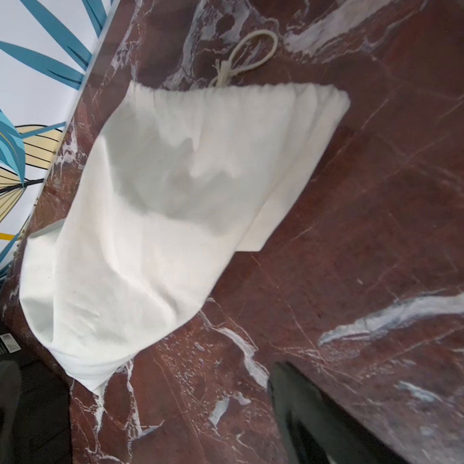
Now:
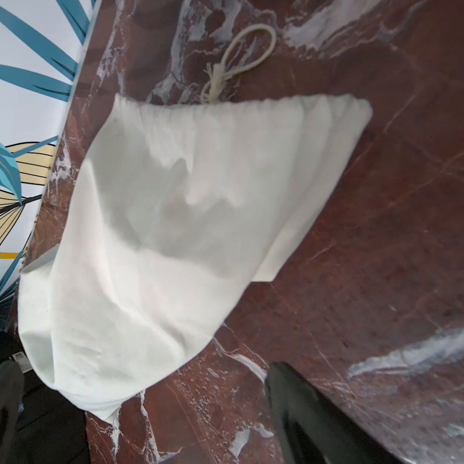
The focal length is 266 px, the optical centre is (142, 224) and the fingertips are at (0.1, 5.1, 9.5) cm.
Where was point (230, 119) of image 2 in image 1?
[234, 100]
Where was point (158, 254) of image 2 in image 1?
[163, 217]
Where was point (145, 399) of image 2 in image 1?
[132, 375]
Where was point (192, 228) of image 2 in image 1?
[194, 195]
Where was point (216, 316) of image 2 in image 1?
[208, 279]
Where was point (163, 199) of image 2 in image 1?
[169, 172]
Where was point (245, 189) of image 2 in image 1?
[242, 161]
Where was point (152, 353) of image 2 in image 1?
[146, 318]
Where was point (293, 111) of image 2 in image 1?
[287, 95]
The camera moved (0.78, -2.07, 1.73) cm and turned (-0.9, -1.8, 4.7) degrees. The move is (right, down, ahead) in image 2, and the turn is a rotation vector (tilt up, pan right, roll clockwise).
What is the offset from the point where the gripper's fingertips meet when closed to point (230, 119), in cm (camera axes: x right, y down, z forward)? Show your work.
In image 1: (234, 100)
Lens distortion: small, but non-square pixels can throw off triangulation
Estimated depth ≈ 10.5 cm
Right of the camera ≈ 3.5 cm
Down from the camera ≈ -3.9 cm
From the fingertips = (right, down, depth) − fingertips = (3.5, -3.9, 10.5) − (0.1, 5.1, 9.5) = (3.4, -9.0, 1.0) cm
Between the fingers? no
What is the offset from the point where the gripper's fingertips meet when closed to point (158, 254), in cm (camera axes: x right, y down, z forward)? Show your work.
In image 1: (163, 217)
Lens distortion: small
Without the rotation = (163, 217) rotated by (0.9, 1.8, -4.7) degrees = (171, 211)
Disparity in y = 211 − 254 = -43 px
Pixels from centre = 211 − 224 = -13 px
Depth = (focal length × move down − pixels from centre × move ahead) ÷ disparity = (266 × (-2.07) − (-13) × 1.73) ÷ (-43) = (-550.62 − (-22.49)) ÷ (-43) = -528.13 ÷ (-43) = 12.3 cm
Right of the camera = (x − centre x) × depth ÷ focal length = (158 − 142) × 12.3 ÷ 266 = 0.7 cm
Down from the camera = (y − centre y) × depth ÷ focal length = (254 − 224) × 12.3 ÷ 266 = 1.4 cm
From the fingertips = (right, down, depth) − fingertips = (0.7, 1.4, 12.3) − (0.1, 5.1, 9.5) = (0.6, -3.7, 2.8) cm
Between the fingers? no
